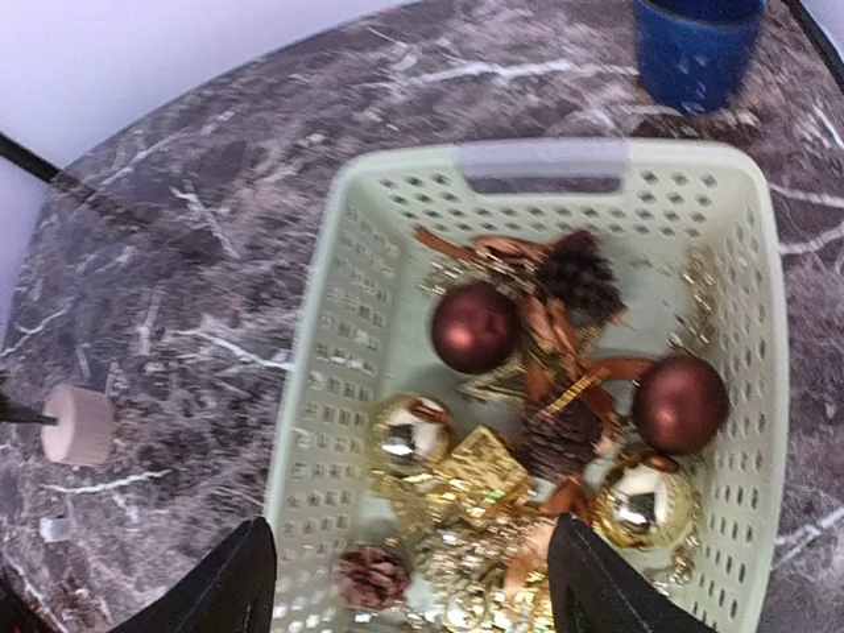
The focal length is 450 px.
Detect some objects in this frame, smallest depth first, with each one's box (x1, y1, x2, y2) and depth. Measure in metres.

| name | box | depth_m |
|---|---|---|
| shiny gold ball ornament | [593, 455, 699, 550] | 0.168 |
| dark red ball ornament | [632, 355, 729, 455] | 0.174 |
| brown pine cone | [517, 394, 603, 483] | 0.194 |
| blue cup | [636, 0, 766, 115] | 0.199 |
| gold gift box ornament | [427, 426, 531, 529] | 0.203 |
| brown pine cone | [336, 546, 410, 611] | 0.212 |
| dark red ball ornament | [431, 282, 518, 375] | 0.220 |
| shiny gold ball ornament | [371, 393, 452, 479] | 0.220 |
| brown pine cone | [537, 229, 625, 323] | 0.222 |
| brown ribbon | [415, 227, 653, 425] | 0.231 |
| white plastic basket | [266, 140, 789, 633] | 0.248 |
| white cylindrical object | [42, 384, 115, 466] | 0.330 |

